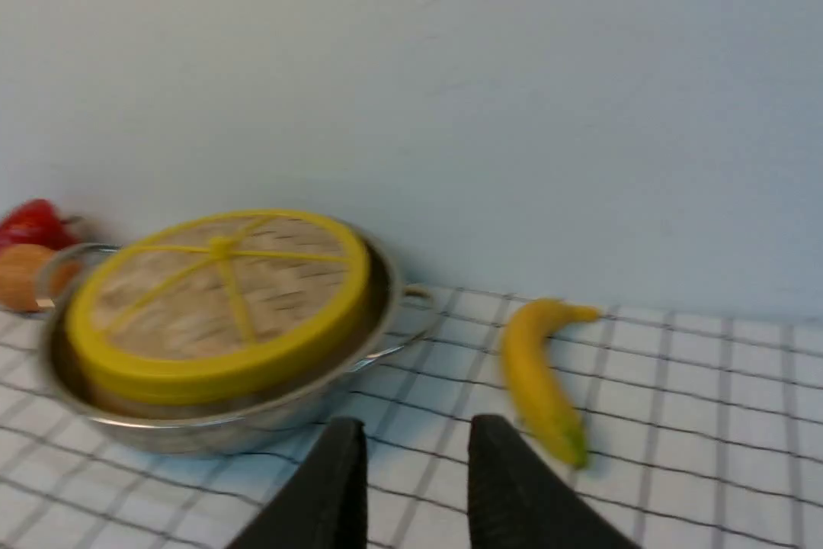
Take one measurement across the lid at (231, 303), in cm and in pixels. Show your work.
Actual size: about 21.9 cm
Endpoints: (79, 354), (366, 258)
Size in the image = sqrt((366 - 79)^2 + (354 - 258)^2) = 303 px
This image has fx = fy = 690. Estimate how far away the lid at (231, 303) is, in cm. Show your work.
Depth = focal length * actual size / size in the image = 690 * 21.9 / 303 = 49.9 cm
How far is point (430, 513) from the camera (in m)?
0.456
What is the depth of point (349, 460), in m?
0.098
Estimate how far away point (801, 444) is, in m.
0.489
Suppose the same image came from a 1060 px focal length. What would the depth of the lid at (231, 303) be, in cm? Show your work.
Depth = focal length * actual size / size in the image = 1060 * 21.9 / 303 = 76.6 cm
